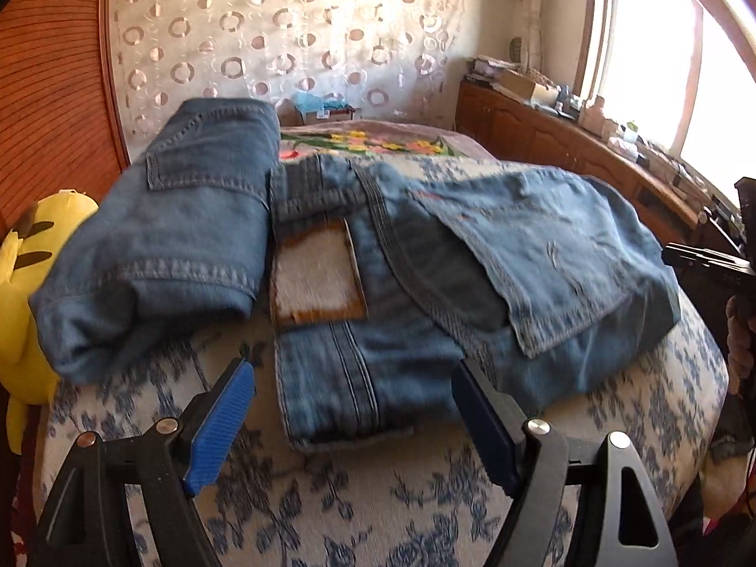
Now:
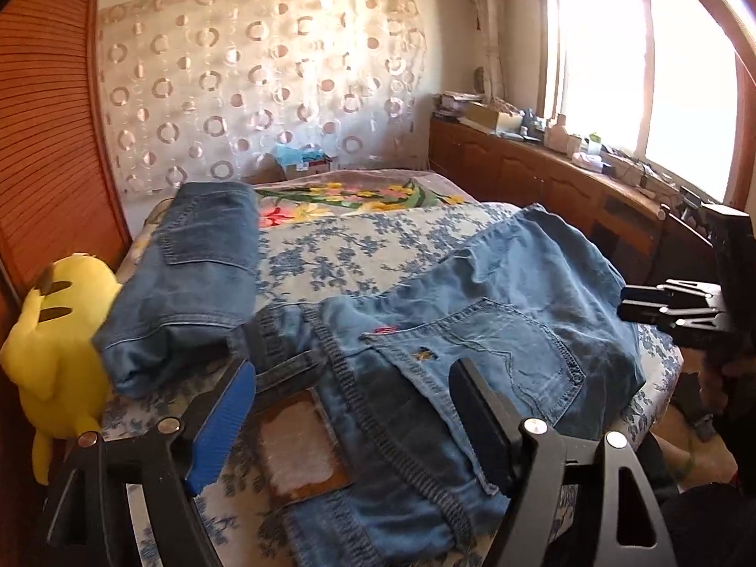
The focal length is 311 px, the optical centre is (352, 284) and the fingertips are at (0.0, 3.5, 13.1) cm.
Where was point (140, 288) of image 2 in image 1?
[102, 223]
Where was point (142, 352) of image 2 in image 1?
[92, 318]
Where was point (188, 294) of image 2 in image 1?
[167, 230]
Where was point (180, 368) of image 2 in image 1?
[152, 342]
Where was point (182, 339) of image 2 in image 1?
[152, 300]
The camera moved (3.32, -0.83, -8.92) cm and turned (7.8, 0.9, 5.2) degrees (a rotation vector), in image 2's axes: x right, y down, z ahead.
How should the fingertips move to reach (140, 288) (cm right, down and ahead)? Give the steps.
In image 1: (102, 223)
Lens distortion: too large to triangulate
Depth ≈ 23.1 cm
Right of the camera ≈ -19.0 cm
Down from the camera ≈ 0.4 cm
From the fingertips = (right, down, depth) - fingertips = (-19.0, 0.4, 23.1) - (0.0, 3.5, 13.1) = (-19.0, -3.1, 10.0) cm
Is that point where the fingertips would close? no
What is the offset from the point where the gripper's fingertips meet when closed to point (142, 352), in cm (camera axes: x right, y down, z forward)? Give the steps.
In image 1: (92, 318)
Lens distortion: too large to triangulate
Depth ≈ 20.0 cm
Right of the camera ≈ -16.6 cm
Down from the camera ≈ 5.4 cm
From the fingertips = (right, down, depth) - fingertips = (-16.6, 5.4, 20.0) - (0.0, 3.5, 13.1) = (-16.6, 1.9, 6.9) cm
Is that point where the fingertips would close? no
